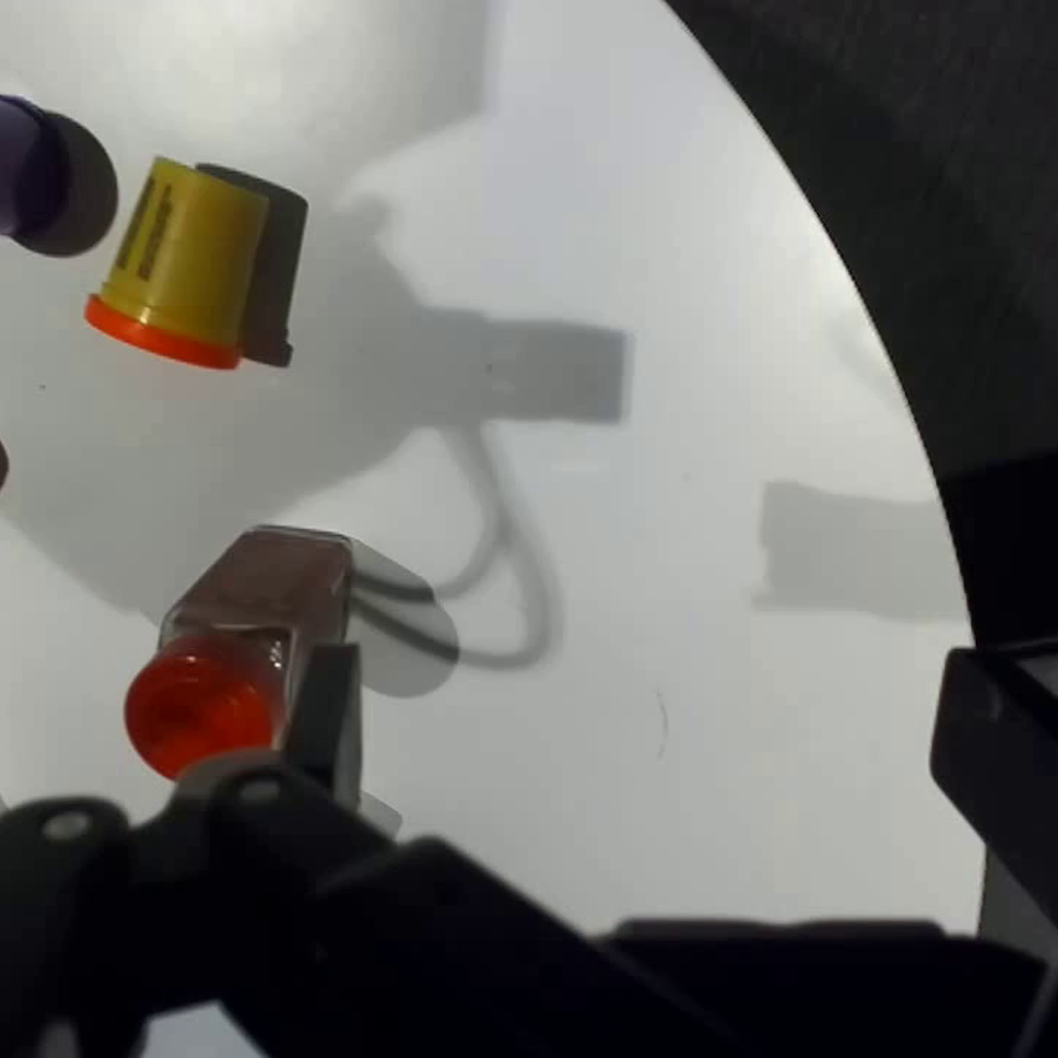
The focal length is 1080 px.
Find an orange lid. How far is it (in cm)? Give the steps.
Pixel: (168, 343)
Endpoints: (86, 310), (236, 365)
Span in pixels = sqrt((236 - 86)^2 + (365 - 310)^2) = 160 px
Physical span: about 4.9 cm
Distance from the camera = focal length * physical span / span in pixels = 1080 * 4.9 / 160 = 33.1 cm
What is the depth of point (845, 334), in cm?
35.0
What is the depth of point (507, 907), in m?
0.090
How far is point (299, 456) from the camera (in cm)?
39.4
